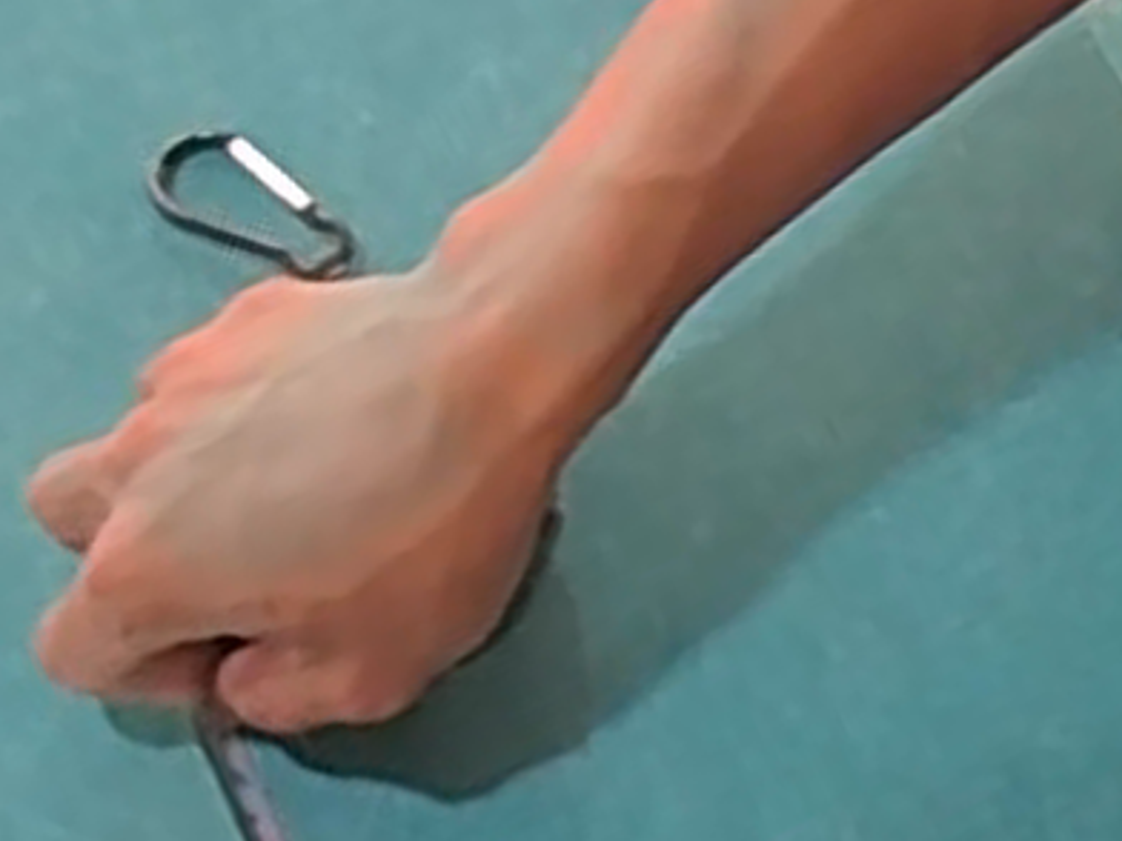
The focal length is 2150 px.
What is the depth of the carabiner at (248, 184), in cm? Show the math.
Edge pixels: (155, 156), (359, 257)
Real size ≈ 5.9 cm
Apparent size = √((359 - 155)² + (257 - 156)²) = 228 px
Depth = focal length × real size / apparent size = 2150 × 5.9 / 228 = 55.6 cm
